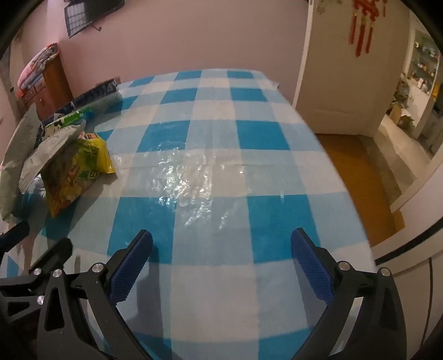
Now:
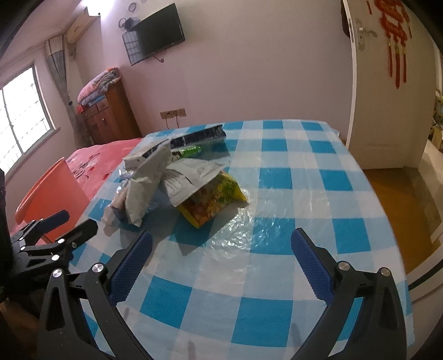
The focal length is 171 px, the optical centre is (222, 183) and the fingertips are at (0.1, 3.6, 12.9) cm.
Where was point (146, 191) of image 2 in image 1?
[12, 178]
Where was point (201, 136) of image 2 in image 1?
[91, 97]
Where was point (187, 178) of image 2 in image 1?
[38, 154]
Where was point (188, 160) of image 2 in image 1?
[64, 129]
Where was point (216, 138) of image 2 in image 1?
[105, 96]
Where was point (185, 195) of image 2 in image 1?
[32, 177]
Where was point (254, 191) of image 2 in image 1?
[129, 158]
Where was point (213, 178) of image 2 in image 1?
[63, 147]
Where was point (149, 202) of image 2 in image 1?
[15, 191]
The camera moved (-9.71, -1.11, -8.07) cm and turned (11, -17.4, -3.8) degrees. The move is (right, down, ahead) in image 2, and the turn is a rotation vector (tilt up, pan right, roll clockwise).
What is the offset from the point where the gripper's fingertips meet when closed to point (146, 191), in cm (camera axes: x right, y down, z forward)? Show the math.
In image 1: (12, 178)
Lens distortion: too large to triangulate
Depth by eye ~ 21.5 cm
Right of the camera ~ -10.3 cm
Down from the camera ~ 1.0 cm
From the fingertips = (right, down, depth) - fingertips = (-10.3, 1.0, 21.5) - (0.1, 3.6, 12.9) = (-10.4, -2.6, 8.6) cm
Is that point where the fingertips would close? no
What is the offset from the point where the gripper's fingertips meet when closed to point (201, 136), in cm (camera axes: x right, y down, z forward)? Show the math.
In image 1: (91, 97)
Lens distortion: too large to triangulate
Depth by eye ~ 35.6 cm
Right of the camera ~ -4.5 cm
Down from the camera ~ -10.0 cm
From the fingertips = (right, down, depth) - fingertips = (-4.5, -10.0, 35.6) - (0.1, 3.6, 12.9) = (-4.6, -13.6, 22.7) cm
Is that point where the fingertips would close? no
